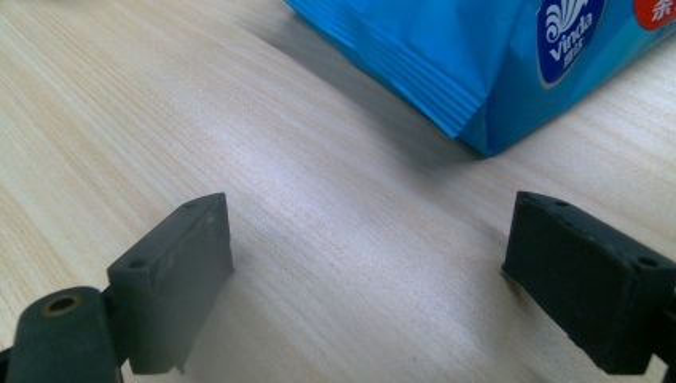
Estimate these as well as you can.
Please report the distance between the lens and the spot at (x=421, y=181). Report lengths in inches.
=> It's about 4.6 in away.
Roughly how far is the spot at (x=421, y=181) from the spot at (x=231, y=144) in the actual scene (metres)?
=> They're about 0.068 m apart.
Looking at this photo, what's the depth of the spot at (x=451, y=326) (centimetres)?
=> The camera is 9.4 cm from the spot at (x=451, y=326).
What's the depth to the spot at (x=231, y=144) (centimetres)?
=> I'd estimate 12.4 cm.
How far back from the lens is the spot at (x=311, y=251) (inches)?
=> 4.1 in, roughly.
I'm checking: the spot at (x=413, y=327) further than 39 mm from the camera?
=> Yep.
